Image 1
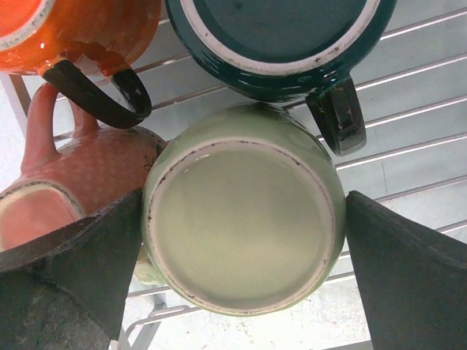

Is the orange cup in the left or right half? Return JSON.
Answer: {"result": "left"}
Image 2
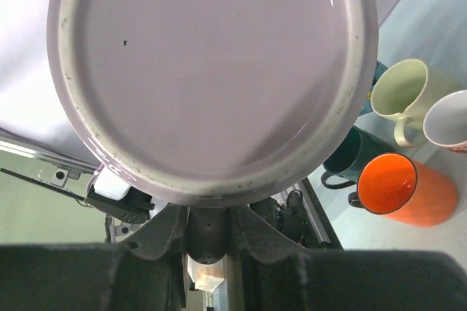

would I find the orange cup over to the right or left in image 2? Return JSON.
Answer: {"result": "right"}
